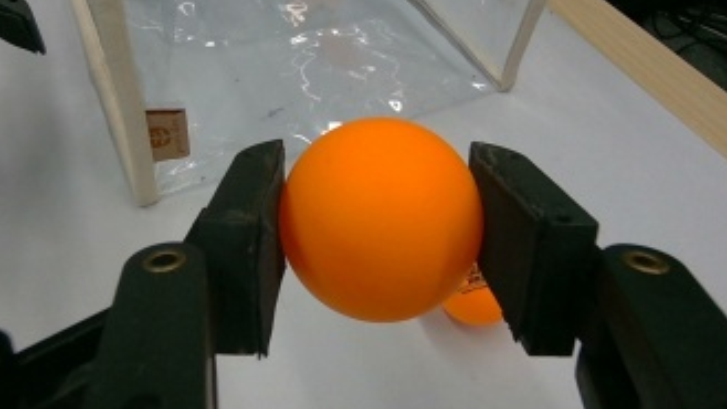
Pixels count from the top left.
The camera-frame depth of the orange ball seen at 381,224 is 7 cm.
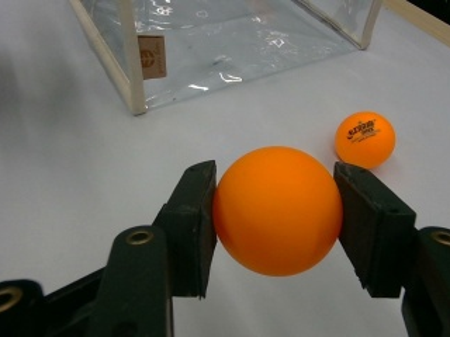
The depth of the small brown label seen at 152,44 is 21 cm.
